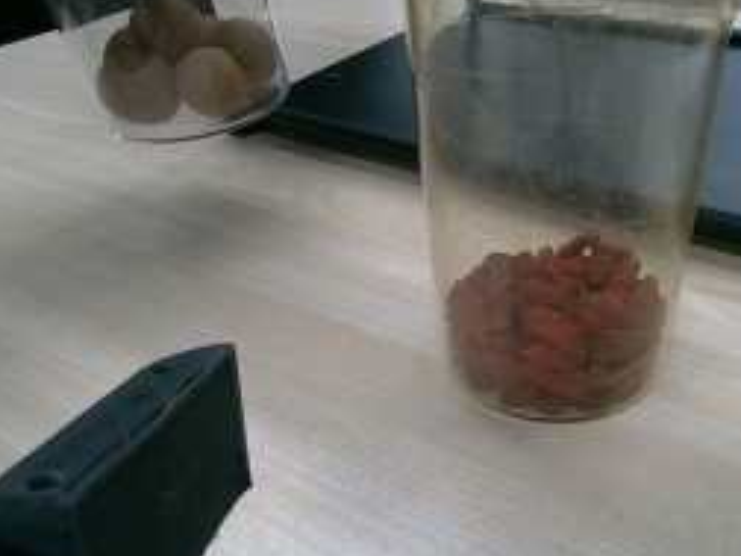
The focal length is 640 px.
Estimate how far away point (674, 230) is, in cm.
14.3
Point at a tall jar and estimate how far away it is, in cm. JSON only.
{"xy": [568, 60], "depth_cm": 11.3}
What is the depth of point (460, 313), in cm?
15.7
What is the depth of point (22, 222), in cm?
26.3
